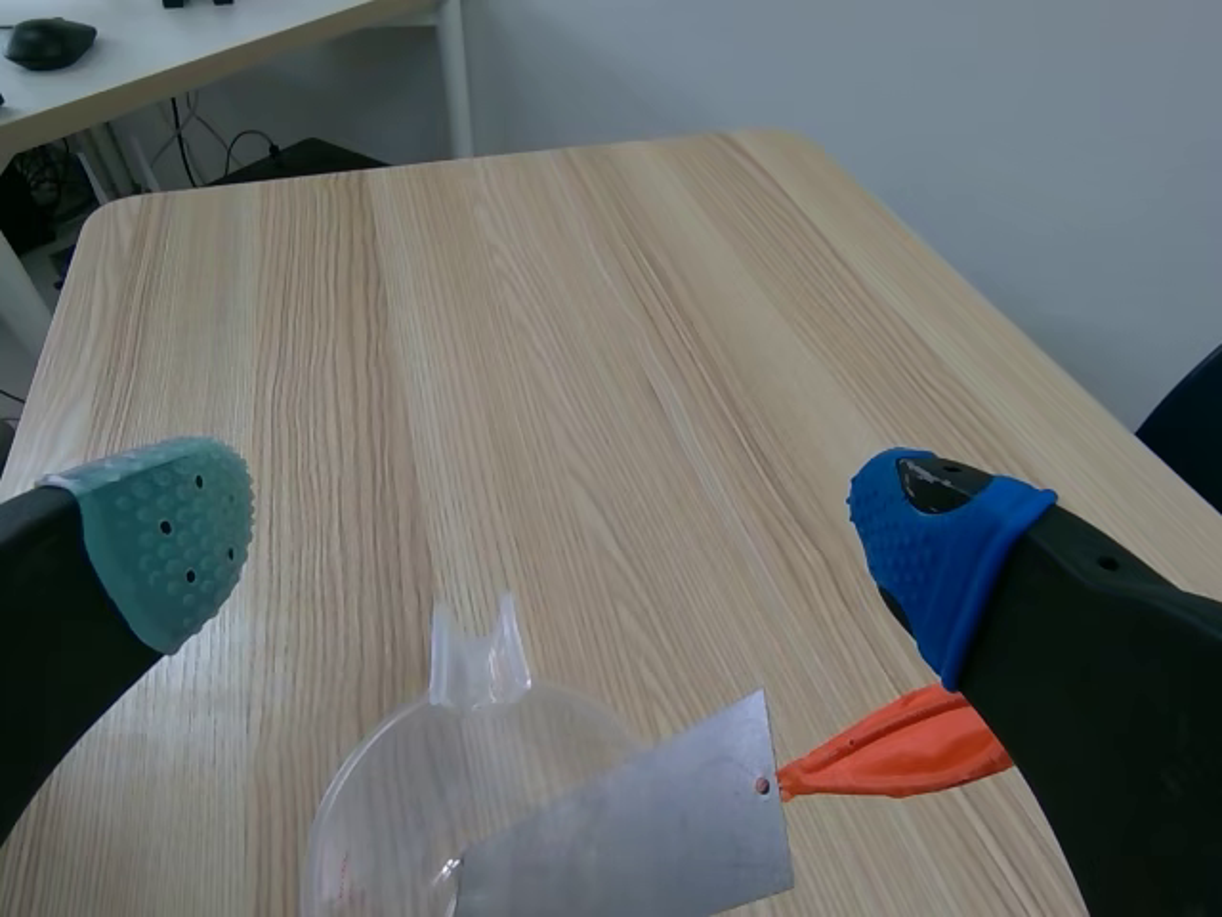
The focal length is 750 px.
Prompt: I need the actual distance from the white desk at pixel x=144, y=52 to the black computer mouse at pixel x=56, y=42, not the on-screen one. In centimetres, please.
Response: Close to 7.0 cm.

